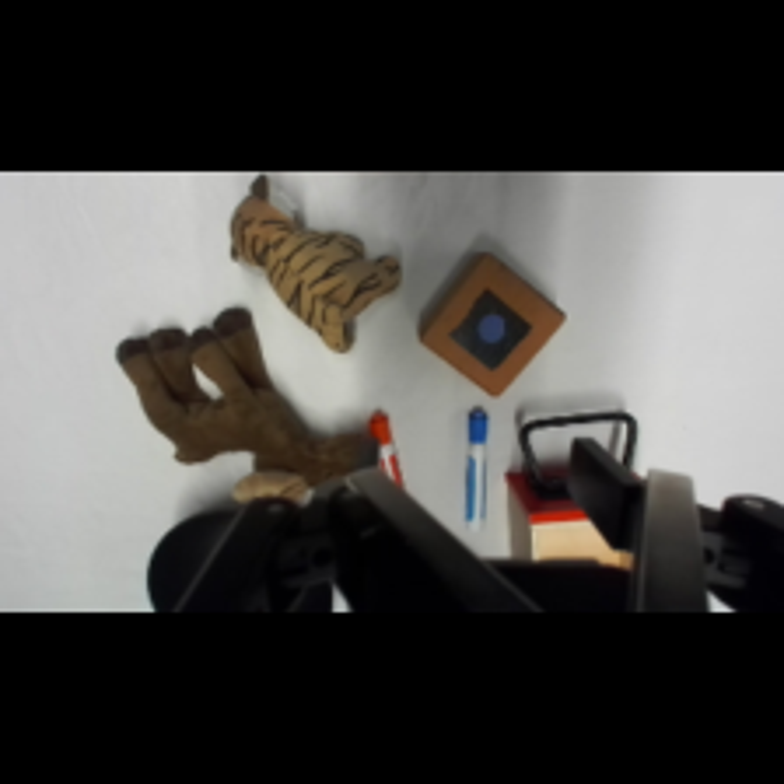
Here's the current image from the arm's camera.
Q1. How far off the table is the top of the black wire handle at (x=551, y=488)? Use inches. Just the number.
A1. 1.8

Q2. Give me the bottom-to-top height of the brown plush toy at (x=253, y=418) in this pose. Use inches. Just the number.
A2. 2.3

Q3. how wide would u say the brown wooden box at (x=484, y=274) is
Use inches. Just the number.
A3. 3.6

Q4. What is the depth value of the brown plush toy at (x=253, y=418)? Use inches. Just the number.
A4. 14.3

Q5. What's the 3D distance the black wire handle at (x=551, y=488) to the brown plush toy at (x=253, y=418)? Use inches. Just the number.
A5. 10.7

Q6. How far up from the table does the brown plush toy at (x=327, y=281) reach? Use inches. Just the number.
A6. 3.2

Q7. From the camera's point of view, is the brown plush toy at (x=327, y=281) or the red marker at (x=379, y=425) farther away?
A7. red marker

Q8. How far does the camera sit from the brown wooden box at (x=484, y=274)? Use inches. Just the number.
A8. 13.3

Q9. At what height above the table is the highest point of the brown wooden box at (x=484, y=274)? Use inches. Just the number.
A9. 1.5

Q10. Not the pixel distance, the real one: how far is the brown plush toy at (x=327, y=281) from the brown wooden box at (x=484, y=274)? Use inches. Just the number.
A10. 4.9

